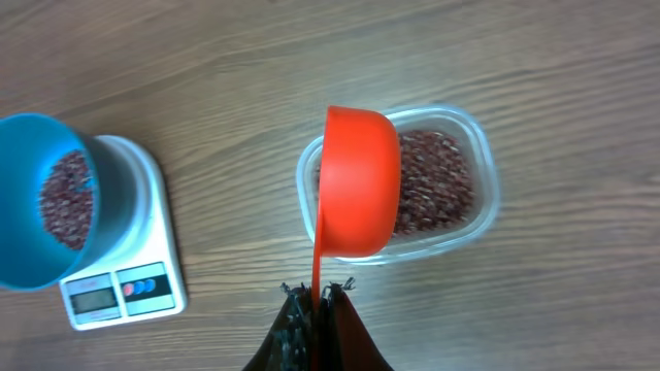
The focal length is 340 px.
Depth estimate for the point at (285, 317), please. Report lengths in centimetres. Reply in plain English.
The camera is separated from the point at (285, 317) by 7.2 centimetres.
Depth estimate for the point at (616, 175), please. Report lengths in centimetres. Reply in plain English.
The camera is separated from the point at (616, 175) by 30.0 centimetres.
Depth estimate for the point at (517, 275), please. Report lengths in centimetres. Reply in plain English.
The camera is separated from the point at (517, 275) by 31.4 centimetres.
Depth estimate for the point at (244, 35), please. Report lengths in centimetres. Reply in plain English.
The camera is separated from the point at (244, 35) by 38.4 centimetres.
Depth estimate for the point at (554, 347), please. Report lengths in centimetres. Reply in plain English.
The camera is separated from the point at (554, 347) by 30.5 centimetres.
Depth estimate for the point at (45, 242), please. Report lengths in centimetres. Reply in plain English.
The camera is separated from the point at (45, 242) by 36.7 centimetres.
